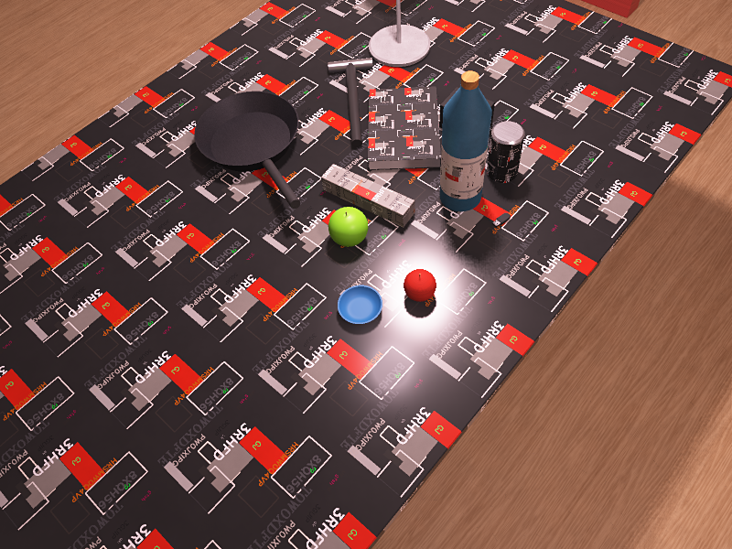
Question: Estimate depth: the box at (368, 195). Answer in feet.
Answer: about 4.3ft

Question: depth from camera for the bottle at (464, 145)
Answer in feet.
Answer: about 3.8ft

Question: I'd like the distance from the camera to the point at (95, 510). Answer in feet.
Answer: about 3.4ft

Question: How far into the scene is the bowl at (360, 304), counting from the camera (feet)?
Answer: about 4.0ft

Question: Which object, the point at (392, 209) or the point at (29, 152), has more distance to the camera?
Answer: the point at (29, 152)

